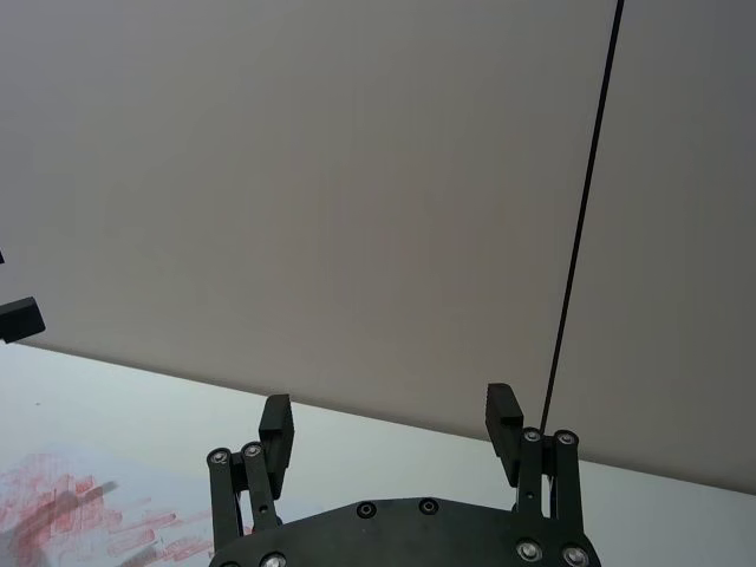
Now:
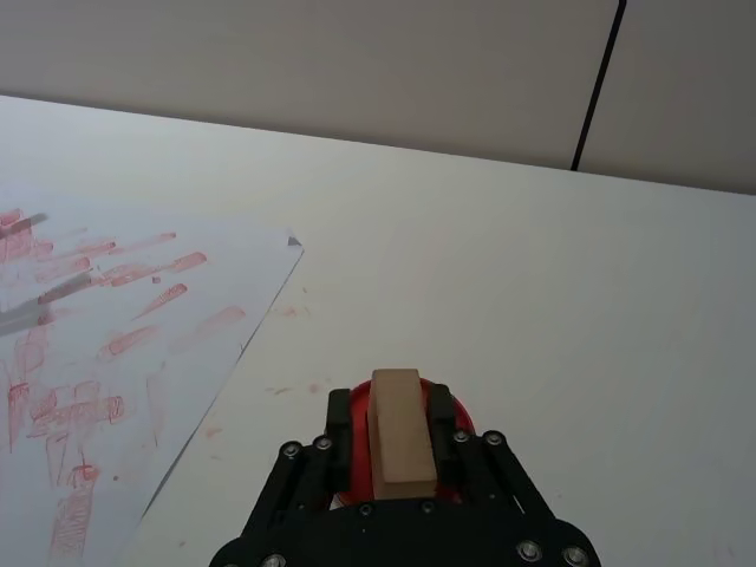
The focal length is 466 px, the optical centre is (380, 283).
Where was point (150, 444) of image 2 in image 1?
out of view
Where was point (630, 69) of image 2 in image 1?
[570, 382]
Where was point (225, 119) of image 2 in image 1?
[260, 390]
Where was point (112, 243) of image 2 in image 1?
[173, 515]
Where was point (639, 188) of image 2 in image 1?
[589, 469]
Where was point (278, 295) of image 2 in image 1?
out of view
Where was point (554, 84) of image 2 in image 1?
[518, 388]
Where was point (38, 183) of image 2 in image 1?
[108, 450]
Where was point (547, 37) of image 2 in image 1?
[510, 358]
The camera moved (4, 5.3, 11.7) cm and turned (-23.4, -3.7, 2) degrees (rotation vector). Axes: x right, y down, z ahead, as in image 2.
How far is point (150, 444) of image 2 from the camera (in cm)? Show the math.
In image 1: out of view, so can't triangulate
Estimated depth: about 20.9 cm
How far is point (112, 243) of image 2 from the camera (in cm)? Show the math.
In image 1: (173, 515)
Lens distortion: small
Corrected for the turn = (173, 515) rotated by (23.4, 3.7, -2) degrees = (232, 311)
Shift in x = 232 - 112 = 120 px
Pixels from centre = 232 - 380 = -148 px
Depth = (focal length * move right - pixels from centre * move ahead) / shift = (466 * 4 - (-148) * 11.7) / 120 = (1864 - (-1731.6)) / 120 = 3595.6 / 120 = 30.0 cm
